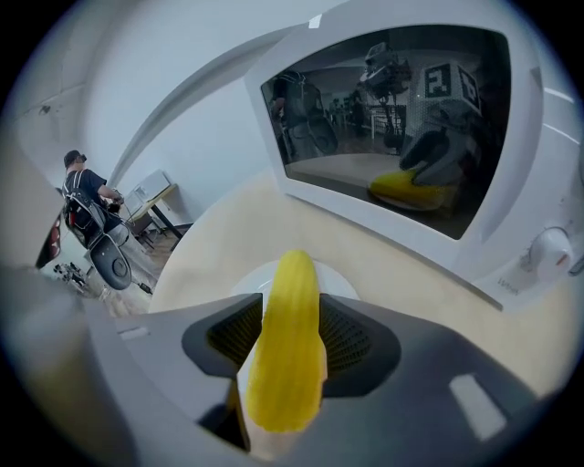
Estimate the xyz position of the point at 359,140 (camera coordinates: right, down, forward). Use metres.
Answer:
(0.069, -0.090, 0.117)

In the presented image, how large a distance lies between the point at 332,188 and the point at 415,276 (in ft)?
0.512

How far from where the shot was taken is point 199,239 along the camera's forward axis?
0.282m

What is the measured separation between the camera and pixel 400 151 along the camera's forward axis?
0.094m

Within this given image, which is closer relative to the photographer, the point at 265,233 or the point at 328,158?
the point at 328,158

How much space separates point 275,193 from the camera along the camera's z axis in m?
0.345

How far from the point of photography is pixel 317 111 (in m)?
0.129

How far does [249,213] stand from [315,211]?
0.492 ft

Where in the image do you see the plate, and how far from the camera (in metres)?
(339, 285), 0.136 metres

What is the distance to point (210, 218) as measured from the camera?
0.343 meters

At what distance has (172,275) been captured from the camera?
0.708 feet

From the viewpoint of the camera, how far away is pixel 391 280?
0.429 feet

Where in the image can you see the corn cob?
(290, 338)

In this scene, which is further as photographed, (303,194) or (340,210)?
(303,194)

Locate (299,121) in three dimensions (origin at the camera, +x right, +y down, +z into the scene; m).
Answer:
(0.010, -0.143, 0.157)

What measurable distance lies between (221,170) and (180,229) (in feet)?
4.953

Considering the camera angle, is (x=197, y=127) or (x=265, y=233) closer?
(x=265, y=233)

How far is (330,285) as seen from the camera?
14.0 centimetres

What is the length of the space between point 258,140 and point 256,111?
94.9 centimetres
